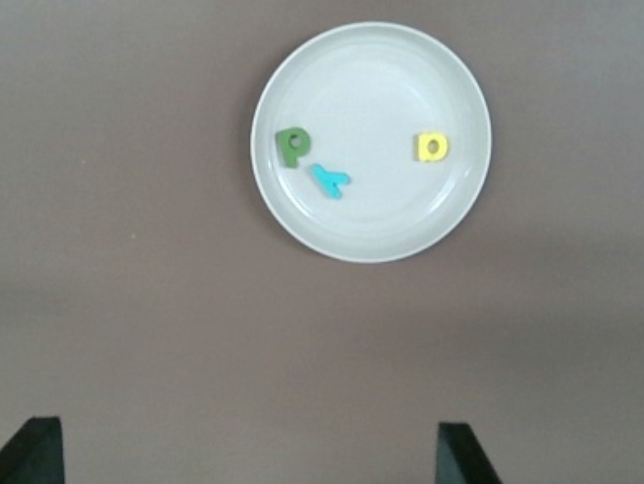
1. In this picture, how far from the camera is point (638, 435)?
Options: 13.1 centimetres | 28.7 centimetres | 63.0 centimetres | 138.2 centimetres
63.0 centimetres
2. Point (602, 158) is how far from the camera?
Options: 36.3 centimetres | 55.8 centimetres
55.8 centimetres
3. Tell me which of point (326, 41) and point (371, 341) is more distant from the lens.
Options: point (326, 41) | point (371, 341)
point (371, 341)
4. What depth does the camera see point (328, 453) at?
Options: 94.9 centimetres | 41.0 centimetres | 144.3 centimetres | 62.4 centimetres
62.4 centimetres
5. Depth of point (20, 28) from the viewer?
Options: 147.7 centimetres | 86.6 centimetres | 50.8 centimetres
50.8 centimetres
6. Please report the distance between the lens and point (279, 214).
Options: 80.8 centimetres | 122.1 centimetres | 53.5 centimetres
53.5 centimetres
7. If you measured straight from point (602, 158) to point (20, 28) with a ruler, what would you get?
Options: 50.7 centimetres | 13.9 centimetres | 26.6 centimetres | 96.7 centimetres
50.7 centimetres
